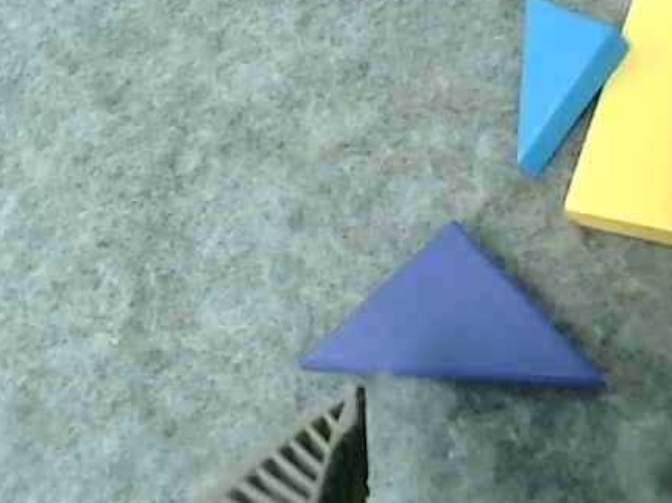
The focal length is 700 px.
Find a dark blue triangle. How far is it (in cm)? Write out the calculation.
Position in the image: (448, 318)
Endpoints: (452, 379), (460, 226)
Size in pixels = √((460 − 452)² + (379 − 226)²) = 153 px
Physical size ≈ 3.3 cm
Distance = focal length × physical size / size in pixels = 700 × 3.3 / 153 = 15.1 cm
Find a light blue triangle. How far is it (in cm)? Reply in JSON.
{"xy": [572, 50], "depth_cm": 15.7}
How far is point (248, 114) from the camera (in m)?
0.20
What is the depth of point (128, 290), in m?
0.19
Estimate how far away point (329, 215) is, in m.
0.18
